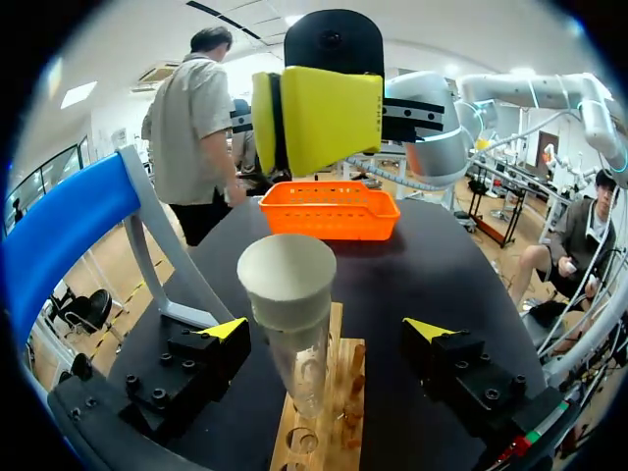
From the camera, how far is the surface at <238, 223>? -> Maybe 53.6 centimeters.
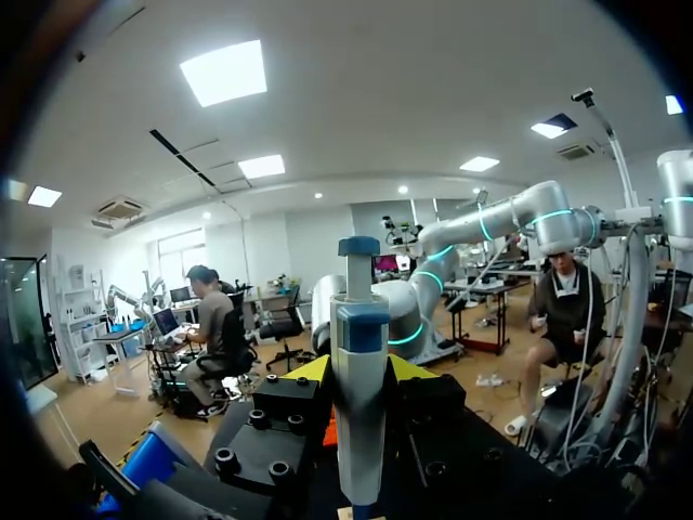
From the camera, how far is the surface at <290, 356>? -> Maybe 262.6 centimeters.
